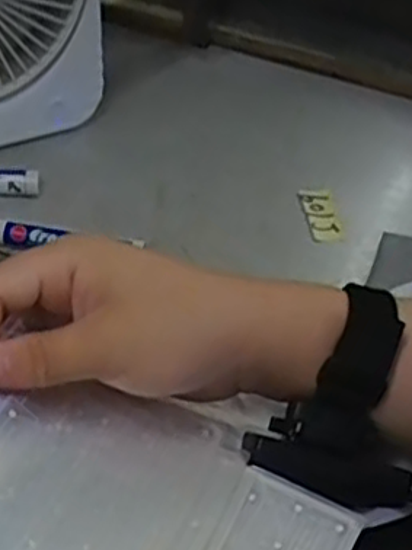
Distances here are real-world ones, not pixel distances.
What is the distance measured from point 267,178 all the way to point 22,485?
0.331 metres

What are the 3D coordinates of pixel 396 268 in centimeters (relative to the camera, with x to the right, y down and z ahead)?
(11.8, -0.3, 52.5)

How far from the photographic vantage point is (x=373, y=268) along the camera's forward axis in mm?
535

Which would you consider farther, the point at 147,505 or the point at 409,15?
the point at 409,15

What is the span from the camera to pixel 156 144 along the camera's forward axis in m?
0.626

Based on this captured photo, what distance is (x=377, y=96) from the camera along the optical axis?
74.7 cm

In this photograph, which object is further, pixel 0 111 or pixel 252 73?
pixel 252 73

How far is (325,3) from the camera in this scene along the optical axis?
2.680 feet

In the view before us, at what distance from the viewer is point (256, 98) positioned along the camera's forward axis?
0.723 m

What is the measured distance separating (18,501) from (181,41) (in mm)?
573

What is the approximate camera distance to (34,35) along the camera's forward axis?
0.569m

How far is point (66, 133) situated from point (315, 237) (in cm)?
20.3

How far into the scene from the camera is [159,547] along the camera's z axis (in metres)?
0.313

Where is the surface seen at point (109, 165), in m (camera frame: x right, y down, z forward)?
(-0.069, -0.078, 0.590)

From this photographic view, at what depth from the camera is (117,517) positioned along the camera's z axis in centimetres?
32.1

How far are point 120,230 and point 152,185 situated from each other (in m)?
0.050

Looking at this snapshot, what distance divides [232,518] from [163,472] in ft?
0.116

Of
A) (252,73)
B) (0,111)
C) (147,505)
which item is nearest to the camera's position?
(147,505)

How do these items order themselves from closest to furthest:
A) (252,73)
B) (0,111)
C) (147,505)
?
(147,505) < (0,111) < (252,73)

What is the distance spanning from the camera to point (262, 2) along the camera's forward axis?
0.888 meters

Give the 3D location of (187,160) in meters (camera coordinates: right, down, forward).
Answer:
(-0.014, -0.081, 0.598)

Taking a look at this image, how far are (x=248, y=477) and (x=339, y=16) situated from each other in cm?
58.3
